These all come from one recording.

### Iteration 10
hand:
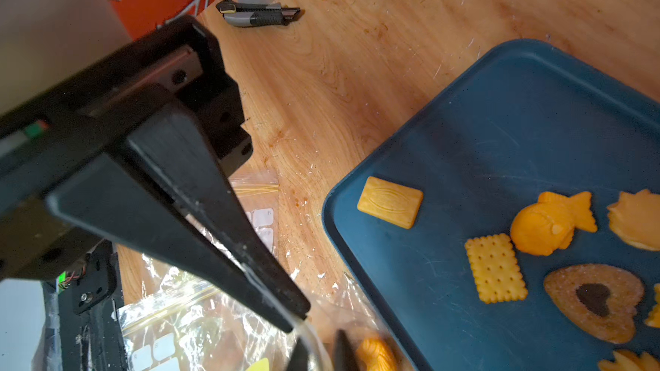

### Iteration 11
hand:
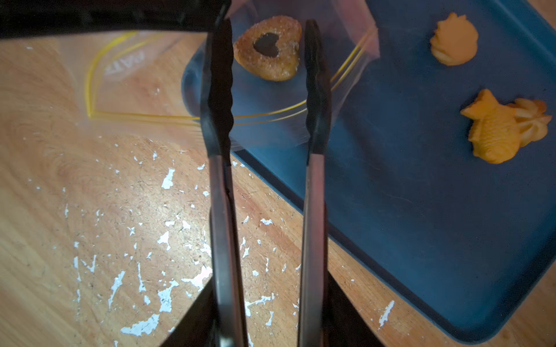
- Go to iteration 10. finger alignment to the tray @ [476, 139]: right: 5.8 inches; up: 1.2 inches
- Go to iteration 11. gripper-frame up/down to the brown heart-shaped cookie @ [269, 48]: up: 3.9 inches
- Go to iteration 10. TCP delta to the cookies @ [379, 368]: right: 1.9 inches; down: 4.9 inches; forward: 2.7 inches
